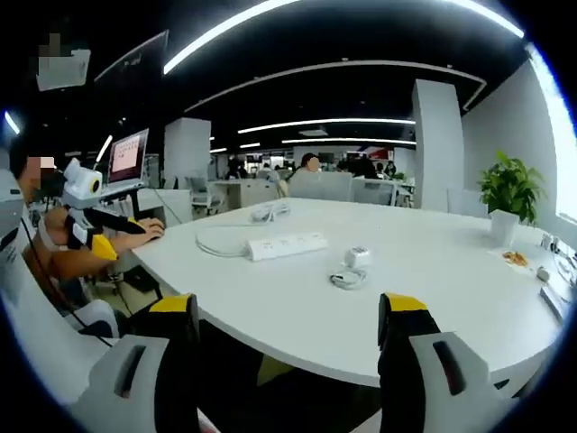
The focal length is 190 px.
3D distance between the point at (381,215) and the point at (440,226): 30.5 cm
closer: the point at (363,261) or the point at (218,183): The point at (363,261)
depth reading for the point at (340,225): 69.3 cm
